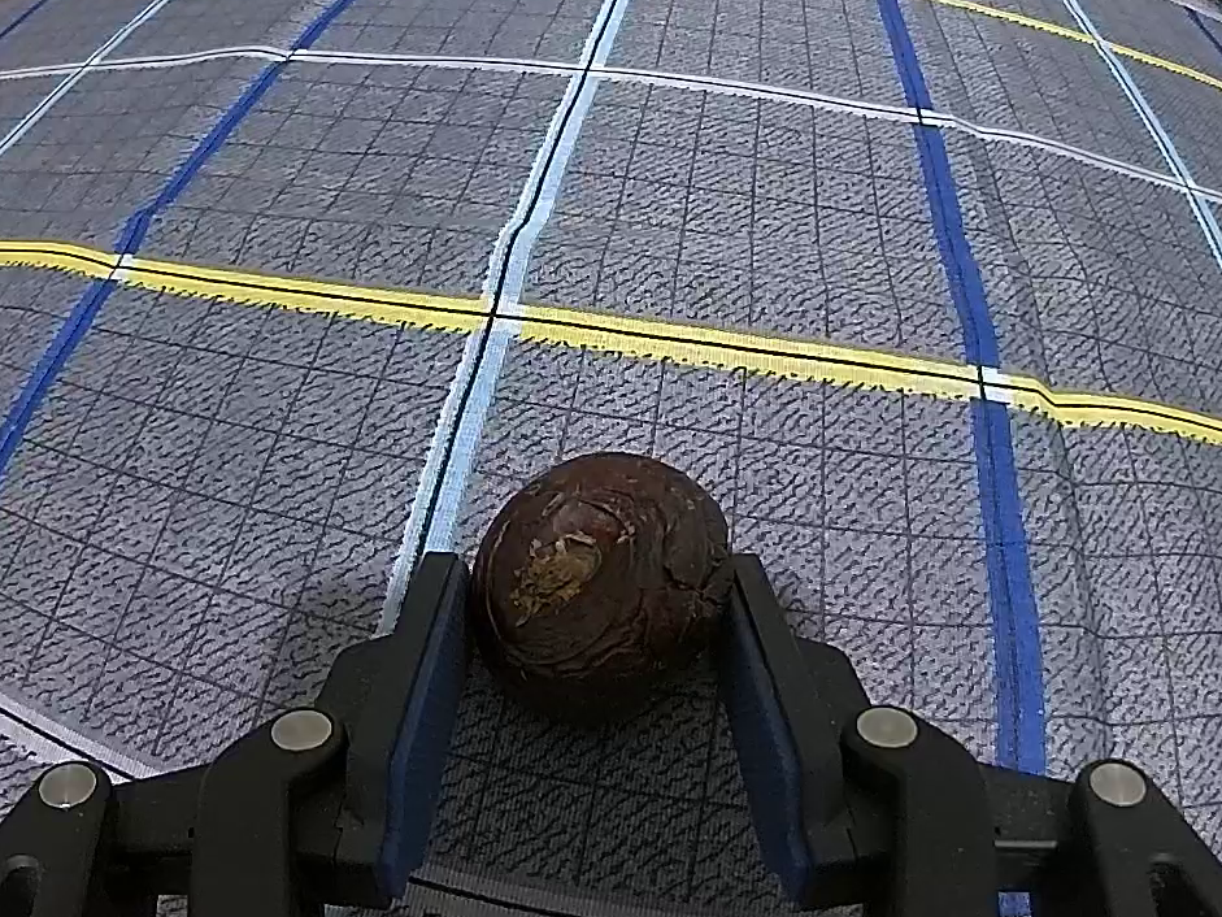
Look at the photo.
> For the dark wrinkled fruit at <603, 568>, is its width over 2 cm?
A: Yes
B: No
A: Yes
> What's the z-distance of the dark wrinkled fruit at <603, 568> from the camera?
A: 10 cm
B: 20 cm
A: 10 cm
